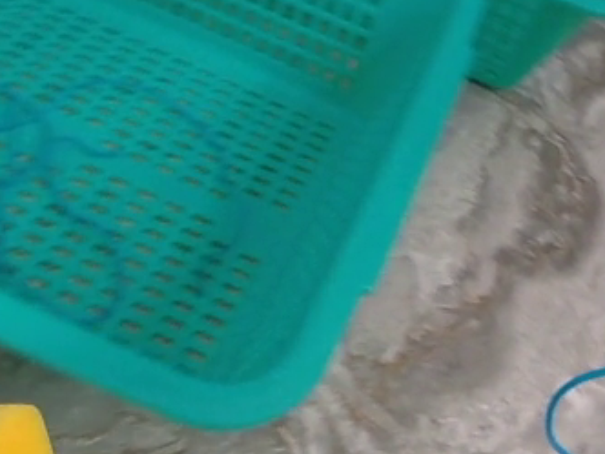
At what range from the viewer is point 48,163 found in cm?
36.4

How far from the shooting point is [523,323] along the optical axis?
1.179ft

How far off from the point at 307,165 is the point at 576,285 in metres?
0.161

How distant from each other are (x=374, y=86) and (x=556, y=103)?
14.6cm

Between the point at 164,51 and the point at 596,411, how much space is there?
303mm

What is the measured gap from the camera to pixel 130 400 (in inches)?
8.15

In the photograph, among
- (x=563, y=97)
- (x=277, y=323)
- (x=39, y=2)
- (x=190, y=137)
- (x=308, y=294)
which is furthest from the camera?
(x=563, y=97)

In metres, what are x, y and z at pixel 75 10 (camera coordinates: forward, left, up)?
(0.425, 0.131, 0.126)

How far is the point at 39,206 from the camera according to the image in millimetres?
350

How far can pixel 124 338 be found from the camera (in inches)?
12.67

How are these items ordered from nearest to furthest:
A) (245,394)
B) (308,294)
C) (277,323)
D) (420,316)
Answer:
1. (245,394)
2. (308,294)
3. (277,323)
4. (420,316)

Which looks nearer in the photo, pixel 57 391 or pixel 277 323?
pixel 277 323

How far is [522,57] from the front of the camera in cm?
41.2

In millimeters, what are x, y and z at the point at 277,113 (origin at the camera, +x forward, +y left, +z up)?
(406, 13, 64)

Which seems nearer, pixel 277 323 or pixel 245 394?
pixel 245 394

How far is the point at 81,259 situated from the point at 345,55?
0.569 feet

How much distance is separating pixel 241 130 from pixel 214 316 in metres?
0.112

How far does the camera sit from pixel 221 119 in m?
0.397

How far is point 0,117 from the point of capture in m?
0.375

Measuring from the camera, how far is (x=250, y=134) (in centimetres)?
39.7

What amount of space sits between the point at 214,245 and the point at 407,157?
12.5cm

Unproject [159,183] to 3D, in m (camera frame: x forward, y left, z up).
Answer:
(0.368, 0.070, 0.022)

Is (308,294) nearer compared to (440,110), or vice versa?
(308,294)
